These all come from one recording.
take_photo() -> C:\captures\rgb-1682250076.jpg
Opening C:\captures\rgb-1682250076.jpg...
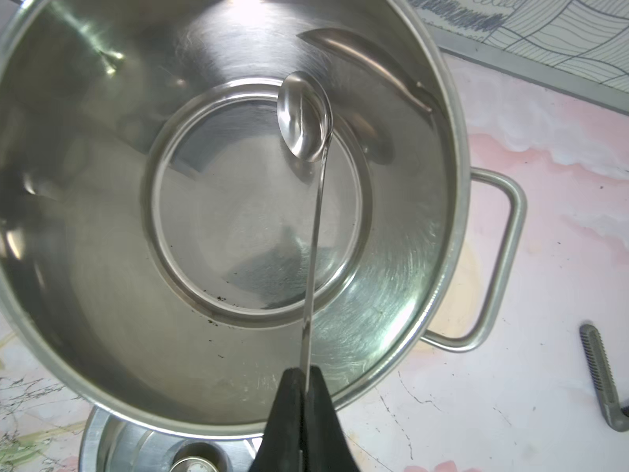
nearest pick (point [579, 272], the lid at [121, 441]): The lid at [121, 441]
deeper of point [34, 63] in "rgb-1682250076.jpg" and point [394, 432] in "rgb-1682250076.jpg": Point [394, 432] in "rgb-1682250076.jpg"
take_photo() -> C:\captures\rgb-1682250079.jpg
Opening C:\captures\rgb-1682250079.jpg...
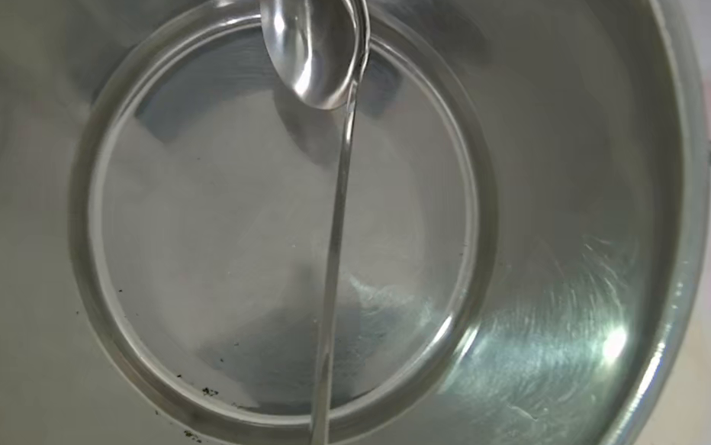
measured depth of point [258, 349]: 0.308 meters
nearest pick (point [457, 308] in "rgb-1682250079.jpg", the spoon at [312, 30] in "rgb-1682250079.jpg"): The spoon at [312, 30] in "rgb-1682250079.jpg"
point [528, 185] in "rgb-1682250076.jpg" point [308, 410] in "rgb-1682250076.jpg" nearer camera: Point [308, 410] in "rgb-1682250076.jpg"
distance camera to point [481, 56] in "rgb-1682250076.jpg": 0.348 meters
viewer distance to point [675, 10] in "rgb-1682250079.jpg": 0.169 meters
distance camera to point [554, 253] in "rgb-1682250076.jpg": 0.346 meters
